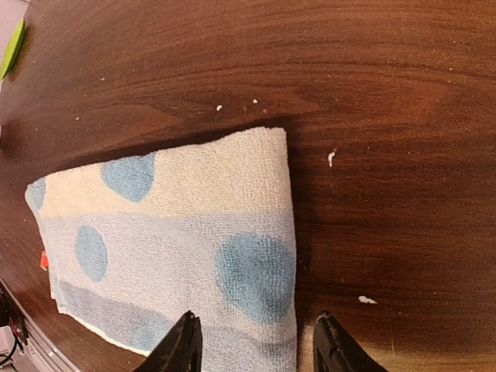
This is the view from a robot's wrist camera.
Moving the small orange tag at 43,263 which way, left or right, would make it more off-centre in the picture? left
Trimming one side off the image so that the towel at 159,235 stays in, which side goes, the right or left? right
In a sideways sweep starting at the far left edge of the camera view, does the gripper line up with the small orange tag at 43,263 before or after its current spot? before
